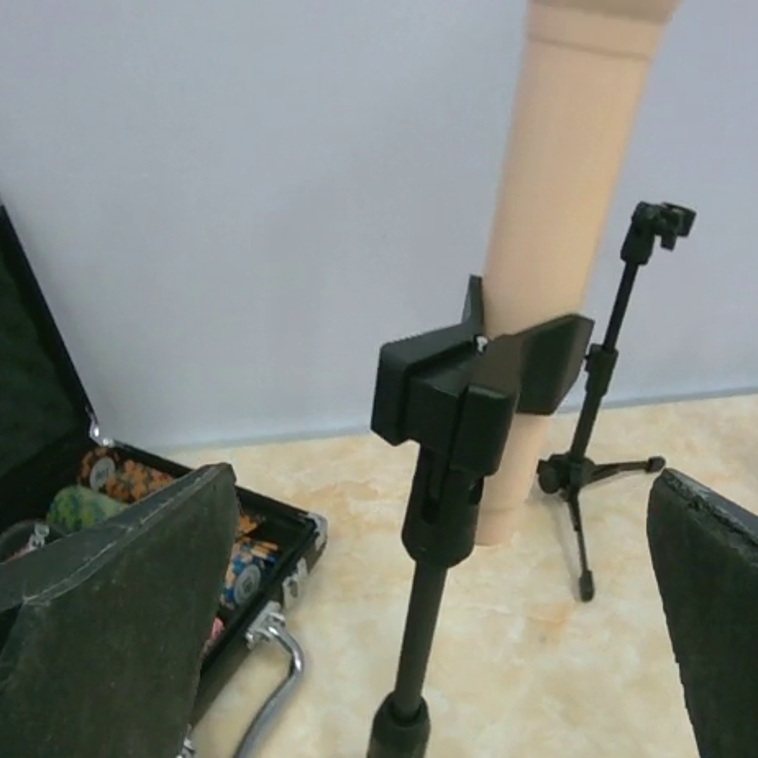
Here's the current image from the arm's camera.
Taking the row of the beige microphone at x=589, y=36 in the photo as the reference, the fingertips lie below it.
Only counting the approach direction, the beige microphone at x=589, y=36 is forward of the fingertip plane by 4.1 inches.
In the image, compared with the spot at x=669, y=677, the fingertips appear higher.
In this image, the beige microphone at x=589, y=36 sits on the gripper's right.
